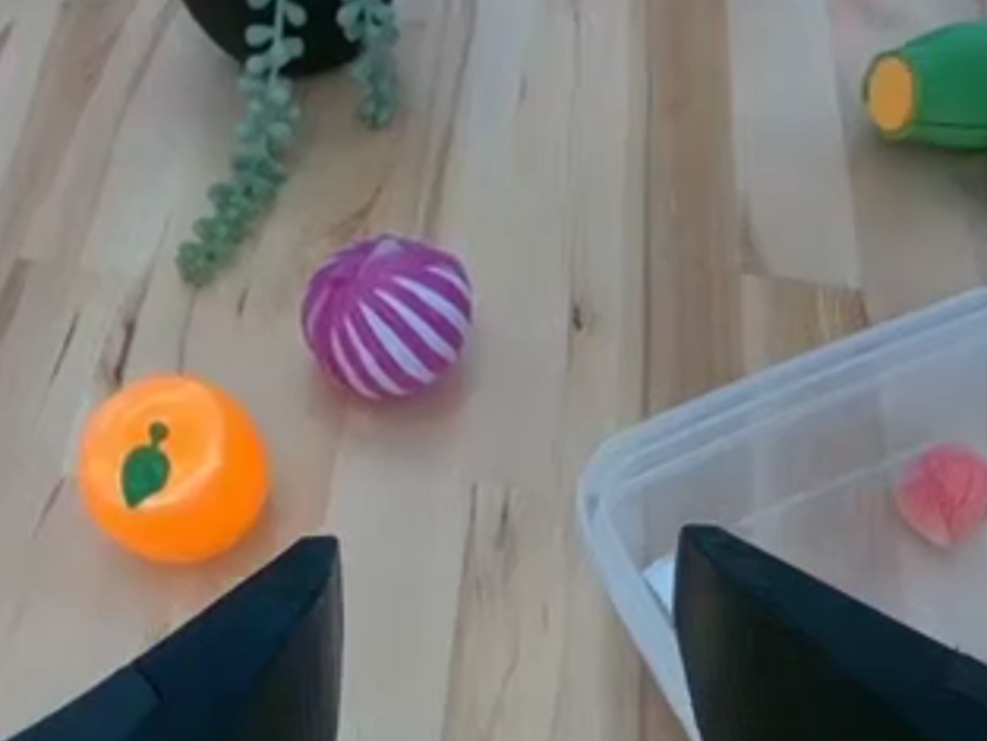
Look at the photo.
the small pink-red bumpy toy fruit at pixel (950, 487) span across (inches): 1.2
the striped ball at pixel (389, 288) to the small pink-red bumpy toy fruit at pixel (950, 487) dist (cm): 17.8
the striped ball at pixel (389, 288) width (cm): 5.1
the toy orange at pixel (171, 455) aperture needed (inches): 2.0
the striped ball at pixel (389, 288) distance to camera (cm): 31.0
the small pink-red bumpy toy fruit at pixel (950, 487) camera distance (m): 0.304
